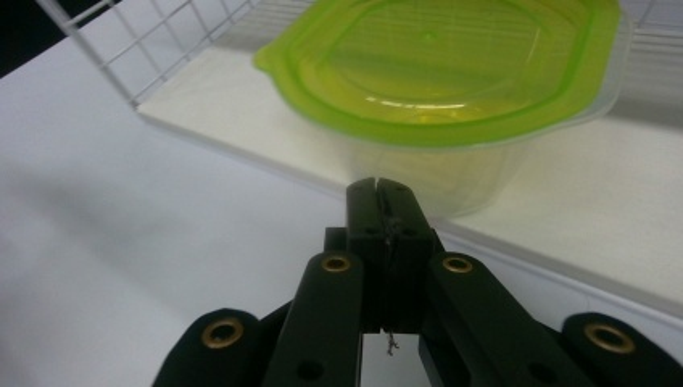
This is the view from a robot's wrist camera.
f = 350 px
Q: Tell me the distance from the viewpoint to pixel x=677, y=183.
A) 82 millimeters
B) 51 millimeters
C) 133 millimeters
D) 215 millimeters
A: C)
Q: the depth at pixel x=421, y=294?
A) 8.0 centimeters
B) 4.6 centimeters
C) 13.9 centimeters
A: A)
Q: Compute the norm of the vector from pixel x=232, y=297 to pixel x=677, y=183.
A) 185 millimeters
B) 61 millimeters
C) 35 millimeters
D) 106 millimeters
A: A)
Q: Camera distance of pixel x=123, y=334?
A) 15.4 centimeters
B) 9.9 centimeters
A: A)
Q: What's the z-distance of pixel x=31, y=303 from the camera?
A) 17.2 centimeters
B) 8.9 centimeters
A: A)
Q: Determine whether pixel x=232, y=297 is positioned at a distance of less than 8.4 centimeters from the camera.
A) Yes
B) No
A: B)
